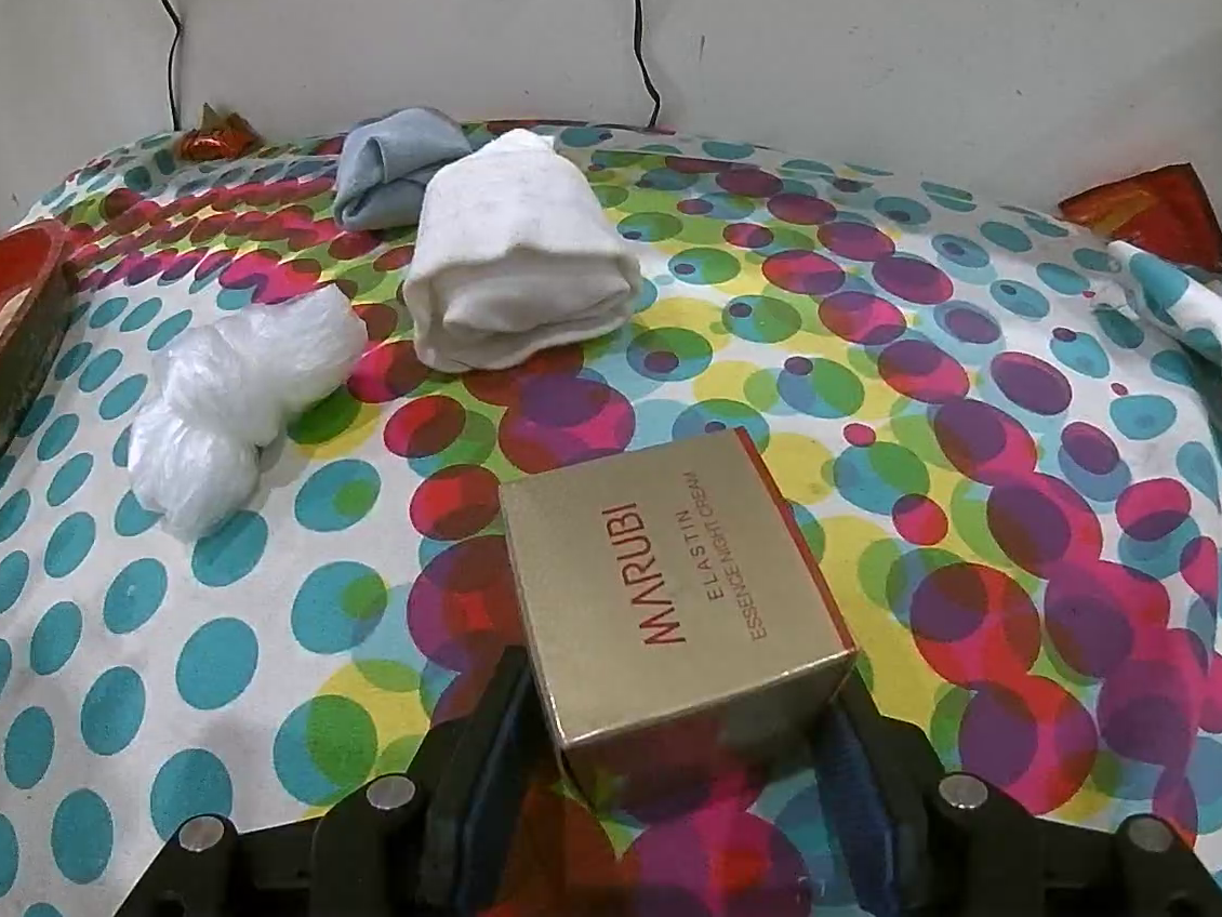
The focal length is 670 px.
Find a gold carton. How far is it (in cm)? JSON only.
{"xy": [685, 627], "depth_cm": 8.8}
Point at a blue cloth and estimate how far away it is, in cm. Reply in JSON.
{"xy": [390, 158], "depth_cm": 20.5}
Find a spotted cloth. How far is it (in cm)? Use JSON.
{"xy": [1117, 544], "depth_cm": 14.6}
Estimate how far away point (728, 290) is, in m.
0.21
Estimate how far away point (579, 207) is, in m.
0.17
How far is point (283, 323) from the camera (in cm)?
14.9
